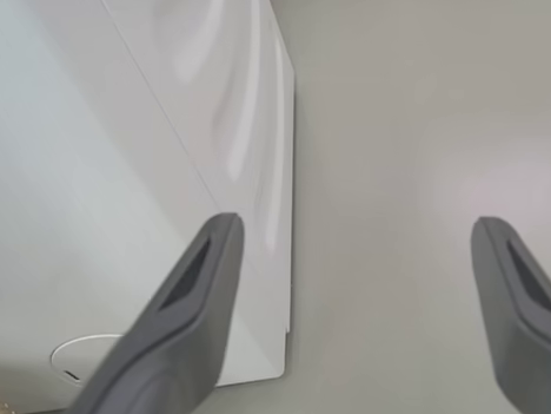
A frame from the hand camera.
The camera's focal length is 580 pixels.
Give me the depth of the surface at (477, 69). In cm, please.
The depth is 66.7 cm.
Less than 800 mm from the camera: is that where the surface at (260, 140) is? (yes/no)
Yes.
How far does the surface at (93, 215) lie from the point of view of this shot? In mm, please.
I'd say 324 mm.
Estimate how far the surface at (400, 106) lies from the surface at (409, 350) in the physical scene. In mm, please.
They're about 301 mm apart.
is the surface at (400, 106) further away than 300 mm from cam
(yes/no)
Yes.
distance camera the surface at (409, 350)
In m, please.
Maybe 0.481 m.
